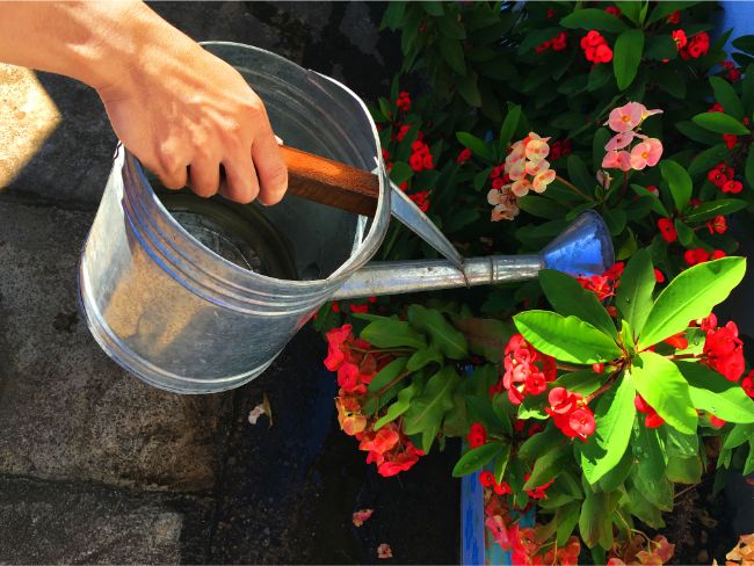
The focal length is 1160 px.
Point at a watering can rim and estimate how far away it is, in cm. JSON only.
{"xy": [364, 242], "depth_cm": 82.1}
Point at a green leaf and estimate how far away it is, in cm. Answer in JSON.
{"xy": [566, 338], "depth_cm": 85.4}
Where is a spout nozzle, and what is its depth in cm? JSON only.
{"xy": [581, 247], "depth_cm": 99.2}
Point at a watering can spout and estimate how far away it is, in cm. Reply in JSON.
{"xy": [493, 268], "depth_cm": 101.0}
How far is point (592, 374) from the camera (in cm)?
87.7
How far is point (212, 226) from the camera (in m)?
1.07
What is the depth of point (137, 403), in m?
1.29
